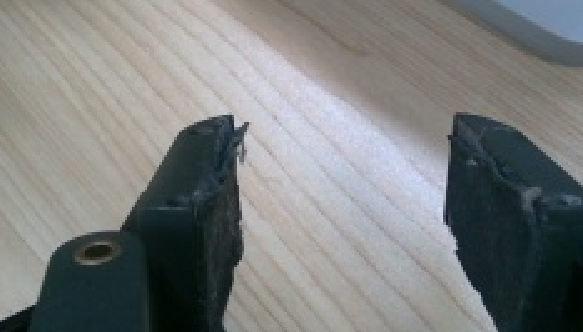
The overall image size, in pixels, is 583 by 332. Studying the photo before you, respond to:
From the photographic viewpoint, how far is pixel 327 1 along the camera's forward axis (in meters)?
0.18

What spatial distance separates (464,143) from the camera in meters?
0.09

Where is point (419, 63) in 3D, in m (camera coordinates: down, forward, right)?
(-0.032, 0.165, 0.040)

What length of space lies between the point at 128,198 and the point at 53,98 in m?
0.05

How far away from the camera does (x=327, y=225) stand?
156 millimetres

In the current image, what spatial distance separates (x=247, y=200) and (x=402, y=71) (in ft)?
0.20

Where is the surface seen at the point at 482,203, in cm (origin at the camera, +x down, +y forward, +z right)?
(0.6, 8.5, 3.0)

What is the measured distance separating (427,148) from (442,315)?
46 mm

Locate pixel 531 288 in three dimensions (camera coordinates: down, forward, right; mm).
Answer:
(17, 74, 33)

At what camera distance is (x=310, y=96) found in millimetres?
170

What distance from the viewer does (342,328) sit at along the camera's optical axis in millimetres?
146

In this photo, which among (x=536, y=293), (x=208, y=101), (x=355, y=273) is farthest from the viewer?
(x=208, y=101)

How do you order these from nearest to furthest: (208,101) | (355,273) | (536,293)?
(536,293) → (355,273) → (208,101)

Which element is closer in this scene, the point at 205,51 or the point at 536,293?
the point at 536,293

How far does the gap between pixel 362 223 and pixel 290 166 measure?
0.092 ft

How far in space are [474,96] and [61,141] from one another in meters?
0.14

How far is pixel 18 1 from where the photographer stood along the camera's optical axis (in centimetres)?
21.6

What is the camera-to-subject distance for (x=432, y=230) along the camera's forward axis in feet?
0.49

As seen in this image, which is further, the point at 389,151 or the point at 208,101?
the point at 208,101

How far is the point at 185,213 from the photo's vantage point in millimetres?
72

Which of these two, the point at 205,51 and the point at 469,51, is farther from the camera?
the point at 205,51

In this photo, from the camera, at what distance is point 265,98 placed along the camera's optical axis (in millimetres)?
174

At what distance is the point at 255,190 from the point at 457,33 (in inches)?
3.10
